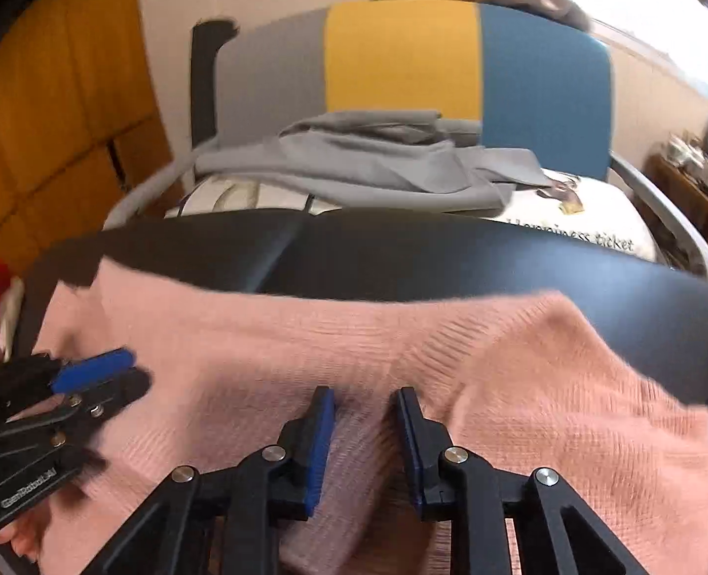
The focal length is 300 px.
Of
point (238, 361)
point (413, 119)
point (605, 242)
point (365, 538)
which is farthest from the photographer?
point (413, 119)

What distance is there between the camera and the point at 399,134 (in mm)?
569

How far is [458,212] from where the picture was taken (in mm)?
451

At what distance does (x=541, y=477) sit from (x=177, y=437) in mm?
142

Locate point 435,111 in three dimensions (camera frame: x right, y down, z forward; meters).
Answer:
(0.157, -0.357, 0.522)

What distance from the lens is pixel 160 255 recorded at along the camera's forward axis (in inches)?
11.36

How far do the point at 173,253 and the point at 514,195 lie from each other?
20.15 inches

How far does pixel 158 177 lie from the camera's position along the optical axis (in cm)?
62.3

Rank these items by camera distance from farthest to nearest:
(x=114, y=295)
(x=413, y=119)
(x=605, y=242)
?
(x=413, y=119) > (x=605, y=242) > (x=114, y=295)

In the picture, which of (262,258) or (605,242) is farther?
(605,242)

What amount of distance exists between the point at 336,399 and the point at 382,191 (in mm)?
433

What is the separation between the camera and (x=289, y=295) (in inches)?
8.39

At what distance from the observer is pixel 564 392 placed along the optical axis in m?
0.10

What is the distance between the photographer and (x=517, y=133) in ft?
1.90

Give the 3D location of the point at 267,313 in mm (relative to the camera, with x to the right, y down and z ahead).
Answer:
(-46, 13, 155)

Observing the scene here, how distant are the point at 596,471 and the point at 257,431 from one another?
141mm

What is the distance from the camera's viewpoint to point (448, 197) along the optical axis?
1.481 feet

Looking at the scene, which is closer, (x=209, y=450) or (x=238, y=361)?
(x=209, y=450)

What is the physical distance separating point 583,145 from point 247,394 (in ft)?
2.76

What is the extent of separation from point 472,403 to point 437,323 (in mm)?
39

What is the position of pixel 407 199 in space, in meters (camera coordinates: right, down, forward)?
(0.084, -0.141, 0.469)

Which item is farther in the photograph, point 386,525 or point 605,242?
point 605,242

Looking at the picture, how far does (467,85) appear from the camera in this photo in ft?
1.83
